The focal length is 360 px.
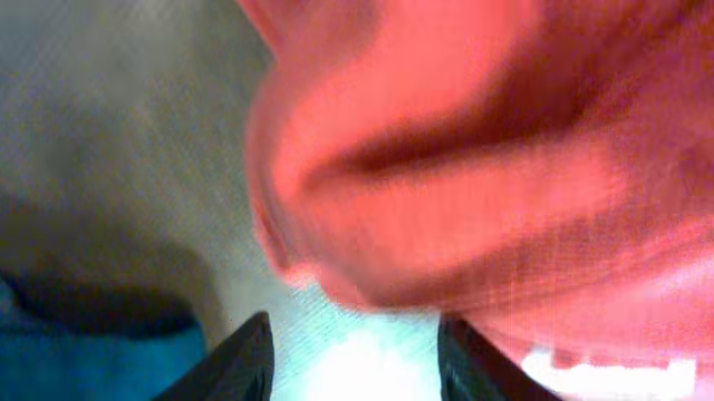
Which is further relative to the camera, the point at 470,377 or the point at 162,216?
the point at 162,216

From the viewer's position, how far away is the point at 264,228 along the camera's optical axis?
136mm

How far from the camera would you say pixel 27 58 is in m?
0.130

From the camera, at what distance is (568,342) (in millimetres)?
97

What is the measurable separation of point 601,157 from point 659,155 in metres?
0.013

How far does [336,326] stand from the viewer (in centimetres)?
14.9

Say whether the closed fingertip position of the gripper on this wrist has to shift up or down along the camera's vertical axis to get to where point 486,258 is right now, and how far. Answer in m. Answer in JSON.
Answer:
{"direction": "up", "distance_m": 0.020}

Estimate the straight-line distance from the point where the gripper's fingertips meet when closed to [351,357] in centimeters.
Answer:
6.5

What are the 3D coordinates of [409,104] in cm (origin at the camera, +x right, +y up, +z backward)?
(1.4, 2.5, -9.4)

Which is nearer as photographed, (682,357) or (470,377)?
(470,377)

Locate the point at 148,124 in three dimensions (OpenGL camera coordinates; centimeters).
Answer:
(-7.6, 2.8, -13.2)

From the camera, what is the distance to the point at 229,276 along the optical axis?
0.149 metres

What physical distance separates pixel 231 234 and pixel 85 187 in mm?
64

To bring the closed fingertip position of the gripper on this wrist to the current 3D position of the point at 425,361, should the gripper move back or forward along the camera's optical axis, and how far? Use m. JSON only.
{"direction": "forward", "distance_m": 0.052}

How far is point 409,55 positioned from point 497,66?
0.075 feet

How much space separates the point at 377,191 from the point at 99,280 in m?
0.144

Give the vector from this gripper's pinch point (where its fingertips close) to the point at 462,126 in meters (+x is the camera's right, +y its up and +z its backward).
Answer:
(0.029, 0.054, -0.001)

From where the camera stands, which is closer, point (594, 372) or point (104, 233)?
point (594, 372)

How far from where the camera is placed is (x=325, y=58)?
9.3cm

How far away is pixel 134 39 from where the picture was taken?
0.402ft

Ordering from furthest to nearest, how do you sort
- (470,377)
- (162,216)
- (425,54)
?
(162,216), (425,54), (470,377)

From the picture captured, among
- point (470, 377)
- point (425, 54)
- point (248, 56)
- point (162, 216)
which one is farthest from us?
point (162, 216)

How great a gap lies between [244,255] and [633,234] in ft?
0.411

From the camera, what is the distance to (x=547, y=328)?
9.3 cm

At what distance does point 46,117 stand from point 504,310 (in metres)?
0.173

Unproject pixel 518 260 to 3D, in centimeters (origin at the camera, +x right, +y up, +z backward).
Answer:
(3.8, -1.4, -8.5)

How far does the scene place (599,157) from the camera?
0.084 metres
